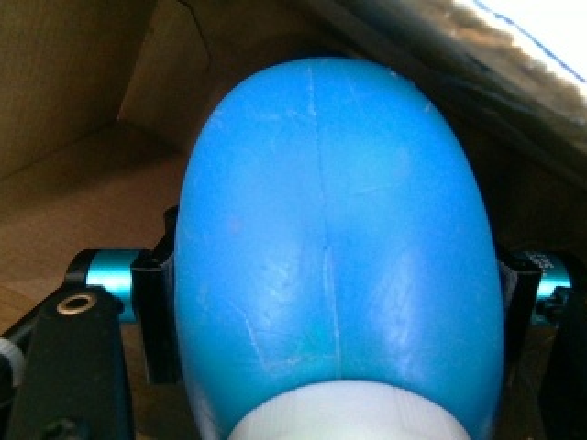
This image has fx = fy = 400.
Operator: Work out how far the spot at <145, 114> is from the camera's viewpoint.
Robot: 204 mm.
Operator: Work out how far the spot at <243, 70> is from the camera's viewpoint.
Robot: 195 mm.
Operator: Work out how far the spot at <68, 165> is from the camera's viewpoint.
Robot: 143 mm.
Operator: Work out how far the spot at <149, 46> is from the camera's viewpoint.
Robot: 190 mm.
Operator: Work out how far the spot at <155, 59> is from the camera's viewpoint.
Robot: 193 mm.
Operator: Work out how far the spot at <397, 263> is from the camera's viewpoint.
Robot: 64 mm.
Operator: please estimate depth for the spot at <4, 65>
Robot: 96 mm.
